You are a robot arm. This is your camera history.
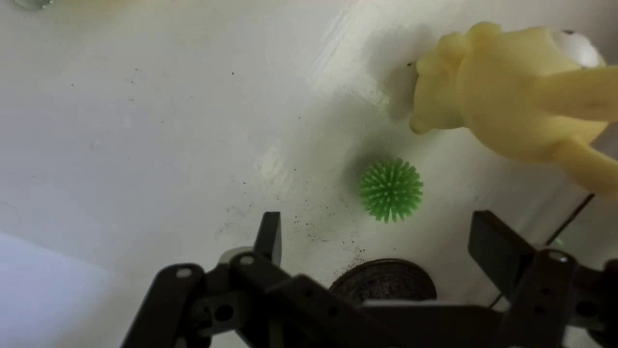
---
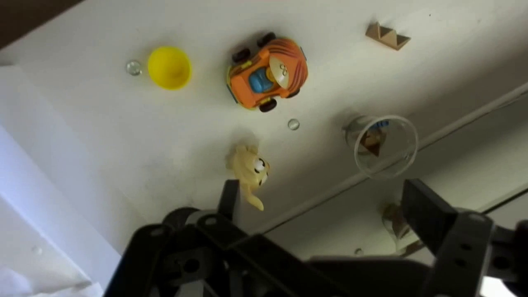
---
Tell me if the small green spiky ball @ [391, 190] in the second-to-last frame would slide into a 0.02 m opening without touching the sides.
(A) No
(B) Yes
A
